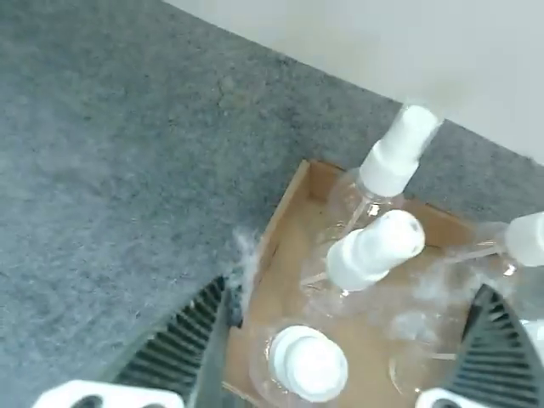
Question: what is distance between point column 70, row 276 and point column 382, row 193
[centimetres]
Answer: 21.8 cm

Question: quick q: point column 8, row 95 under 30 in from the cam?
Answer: yes

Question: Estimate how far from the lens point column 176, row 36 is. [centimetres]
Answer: 37.2 cm

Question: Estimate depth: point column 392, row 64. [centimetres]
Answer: 32.1 cm

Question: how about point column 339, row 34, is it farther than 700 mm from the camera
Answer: no

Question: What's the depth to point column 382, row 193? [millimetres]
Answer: 186 mm

